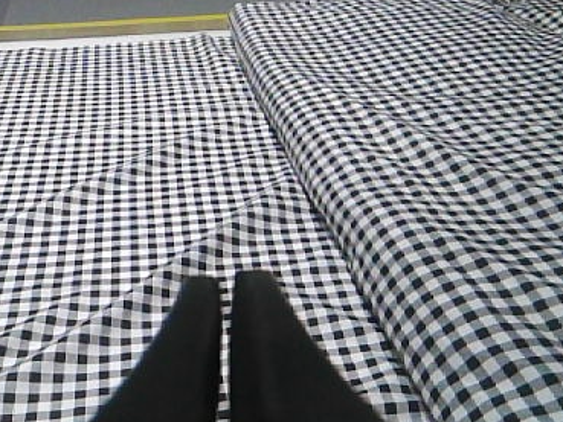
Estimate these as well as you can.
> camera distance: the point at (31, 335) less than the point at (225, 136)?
yes
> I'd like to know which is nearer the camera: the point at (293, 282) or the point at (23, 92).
the point at (293, 282)
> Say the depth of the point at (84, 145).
107.8 cm
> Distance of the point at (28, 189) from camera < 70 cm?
no
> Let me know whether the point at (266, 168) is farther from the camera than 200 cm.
no
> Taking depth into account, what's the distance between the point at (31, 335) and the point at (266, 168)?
40.3 cm
